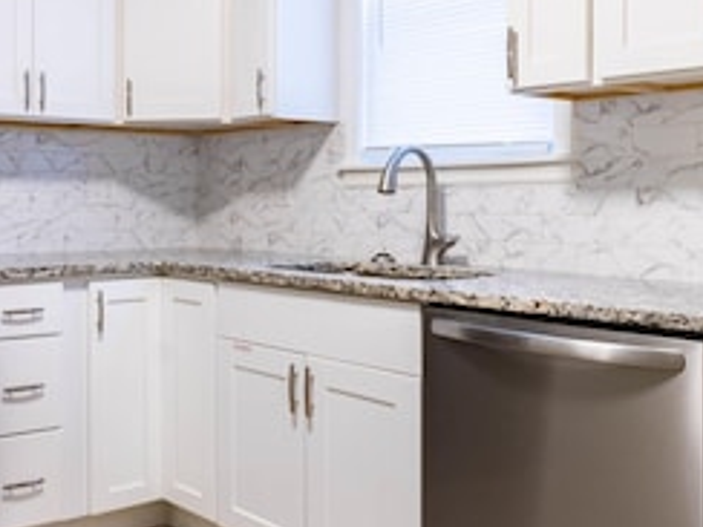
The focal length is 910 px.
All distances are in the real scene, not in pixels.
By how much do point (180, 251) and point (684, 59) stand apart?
214cm

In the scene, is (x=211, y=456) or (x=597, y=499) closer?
(x=597, y=499)

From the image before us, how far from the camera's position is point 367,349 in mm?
2422

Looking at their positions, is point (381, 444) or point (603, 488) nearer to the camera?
point (603, 488)

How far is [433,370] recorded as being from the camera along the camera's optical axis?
226cm

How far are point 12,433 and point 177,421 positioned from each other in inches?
22.8

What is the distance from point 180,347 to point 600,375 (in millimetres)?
1495

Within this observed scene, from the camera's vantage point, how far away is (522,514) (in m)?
2.09

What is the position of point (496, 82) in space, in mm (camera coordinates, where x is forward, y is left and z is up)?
(3030, -424, 565)

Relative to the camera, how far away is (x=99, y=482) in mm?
2929

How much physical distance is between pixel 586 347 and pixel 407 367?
501mm

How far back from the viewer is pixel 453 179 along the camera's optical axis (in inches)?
120

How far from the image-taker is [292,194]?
11.8 feet

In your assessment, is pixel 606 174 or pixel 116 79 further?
pixel 116 79

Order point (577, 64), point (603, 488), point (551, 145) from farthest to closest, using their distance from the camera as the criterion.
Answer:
point (551, 145), point (577, 64), point (603, 488)

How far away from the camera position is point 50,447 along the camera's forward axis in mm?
2795

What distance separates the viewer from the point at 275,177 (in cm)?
367

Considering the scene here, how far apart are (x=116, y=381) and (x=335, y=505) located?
0.89 metres

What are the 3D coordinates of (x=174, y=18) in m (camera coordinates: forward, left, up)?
(3.34, 0.66, 0.91)

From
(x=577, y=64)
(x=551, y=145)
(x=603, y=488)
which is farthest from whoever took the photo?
(x=551, y=145)

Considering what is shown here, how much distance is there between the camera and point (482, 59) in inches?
120

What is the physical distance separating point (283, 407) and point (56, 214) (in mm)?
1380

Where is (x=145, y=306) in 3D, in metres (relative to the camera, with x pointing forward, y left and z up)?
(3.03, 0.70, -0.15)
